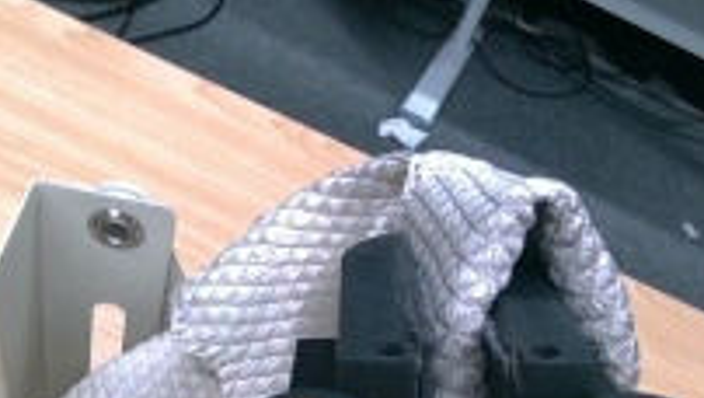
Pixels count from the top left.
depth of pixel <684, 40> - 156.4 centimetres
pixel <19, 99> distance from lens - 36.7 centimetres
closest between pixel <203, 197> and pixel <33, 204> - pixel <33, 204>
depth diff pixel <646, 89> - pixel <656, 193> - 31.4 centimetres
